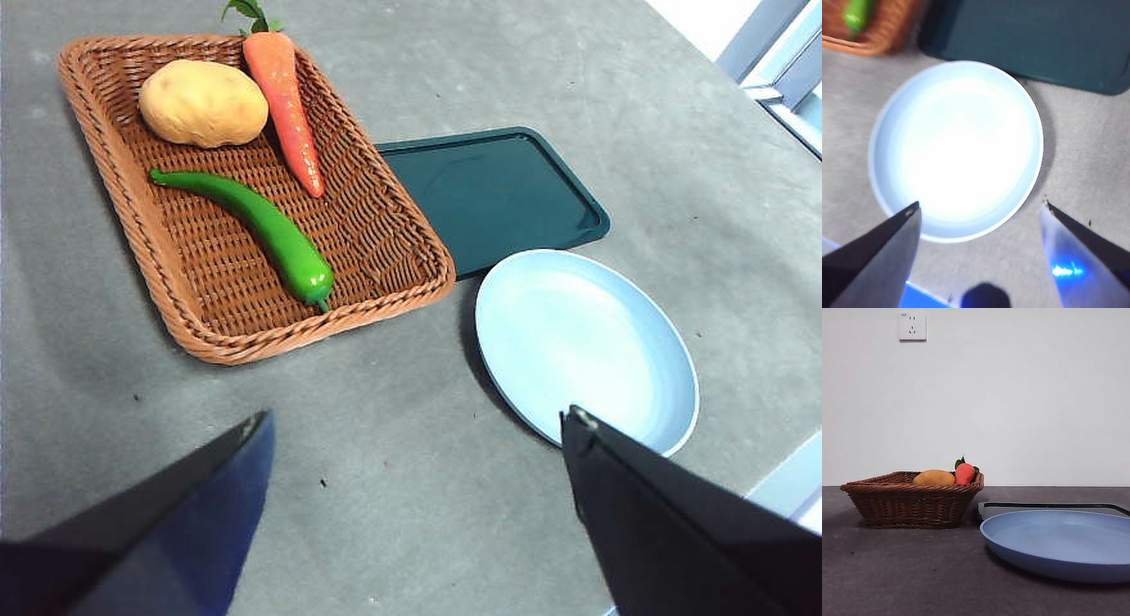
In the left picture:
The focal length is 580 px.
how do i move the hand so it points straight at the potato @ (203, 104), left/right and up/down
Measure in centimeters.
left by 15.7 centimetres / up by 6.2 centimetres

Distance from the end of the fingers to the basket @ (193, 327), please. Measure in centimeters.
22.4 centimetres

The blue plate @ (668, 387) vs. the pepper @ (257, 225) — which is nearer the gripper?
the pepper

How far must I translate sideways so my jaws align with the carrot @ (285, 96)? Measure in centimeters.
left by 10.7 centimetres

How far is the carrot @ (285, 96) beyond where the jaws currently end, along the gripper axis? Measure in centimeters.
37.8 centimetres

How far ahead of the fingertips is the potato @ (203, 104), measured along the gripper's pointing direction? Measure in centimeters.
33.5 centimetres

